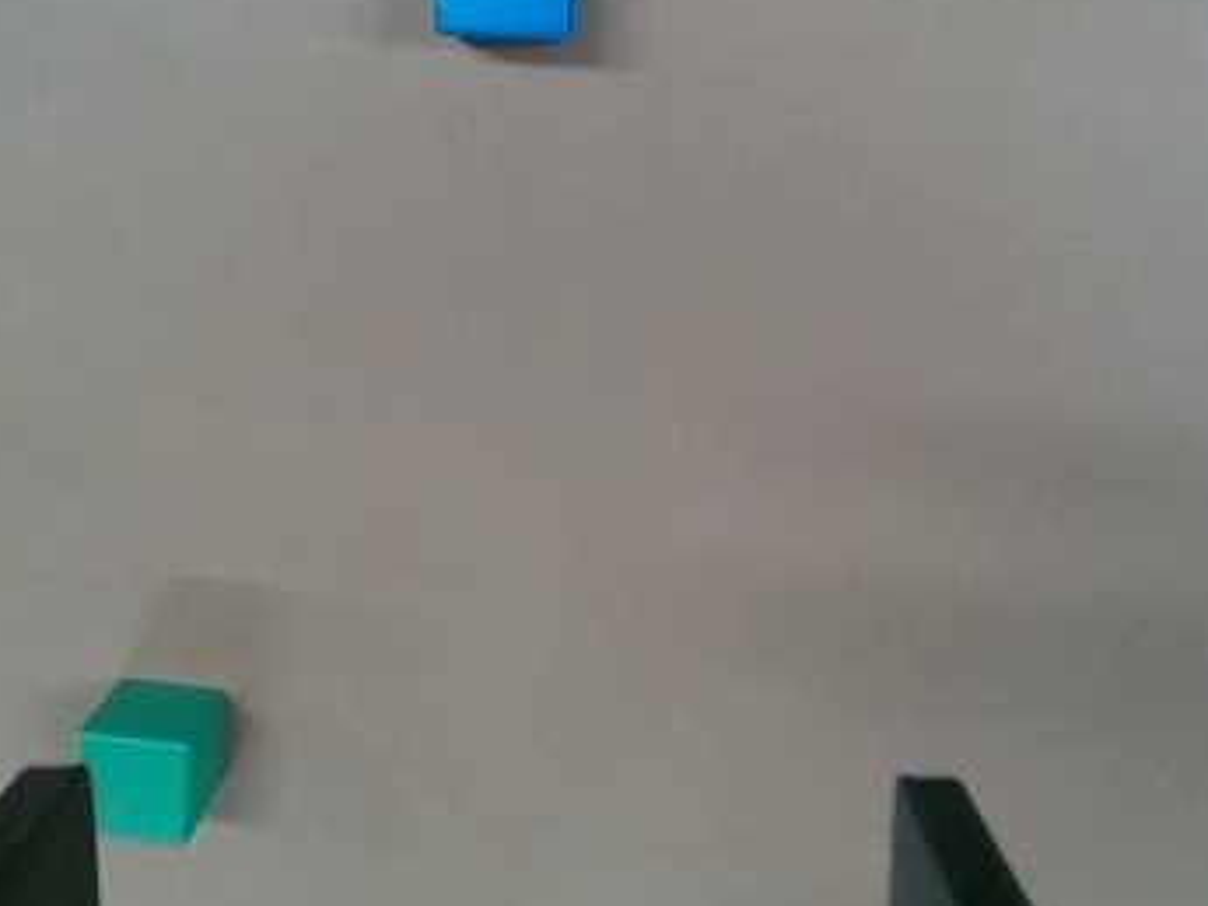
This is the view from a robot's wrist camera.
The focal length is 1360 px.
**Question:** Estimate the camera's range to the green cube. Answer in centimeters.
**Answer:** 57.0 cm

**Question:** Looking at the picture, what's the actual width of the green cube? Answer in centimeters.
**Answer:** 6.2 cm

